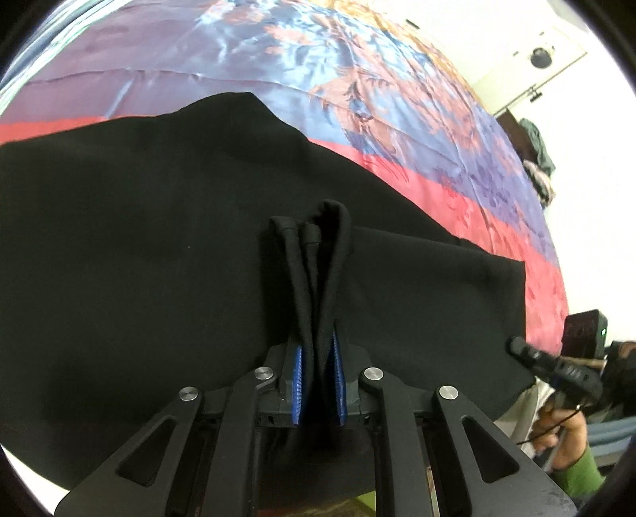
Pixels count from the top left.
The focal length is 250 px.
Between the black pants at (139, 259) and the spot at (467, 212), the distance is 13 in.
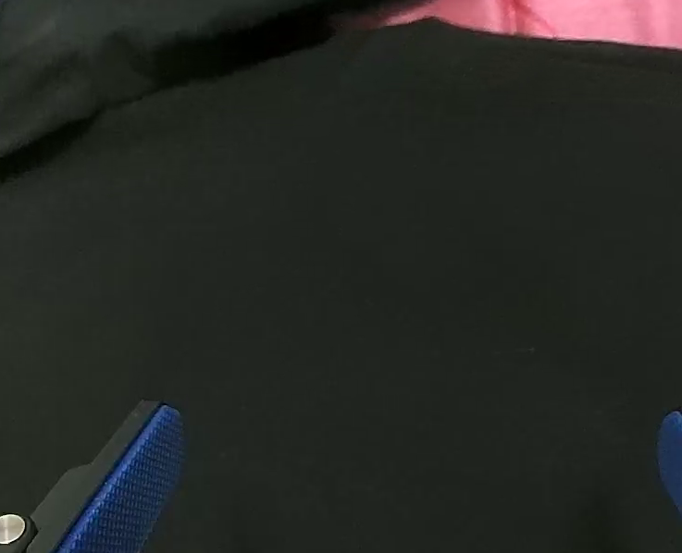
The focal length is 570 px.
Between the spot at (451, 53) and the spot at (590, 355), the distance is 5 in.
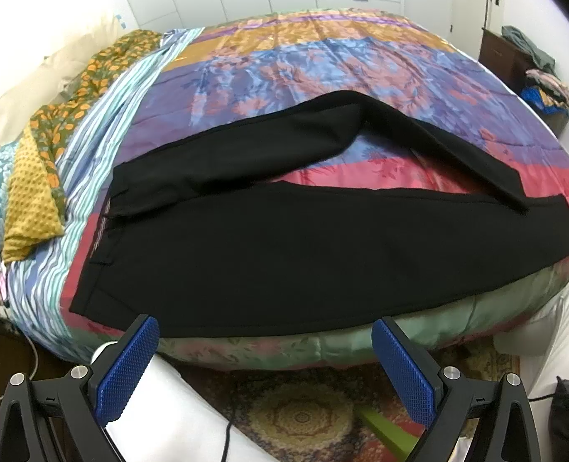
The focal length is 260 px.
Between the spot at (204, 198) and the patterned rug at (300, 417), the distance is 24 in.
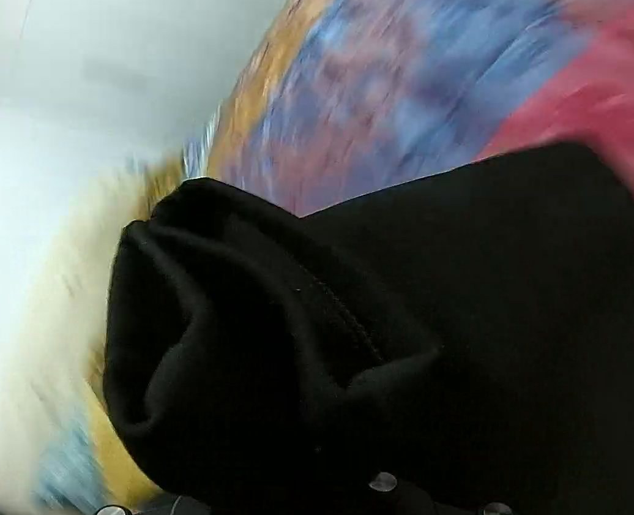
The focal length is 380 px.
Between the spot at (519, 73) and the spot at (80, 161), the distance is 91 in.
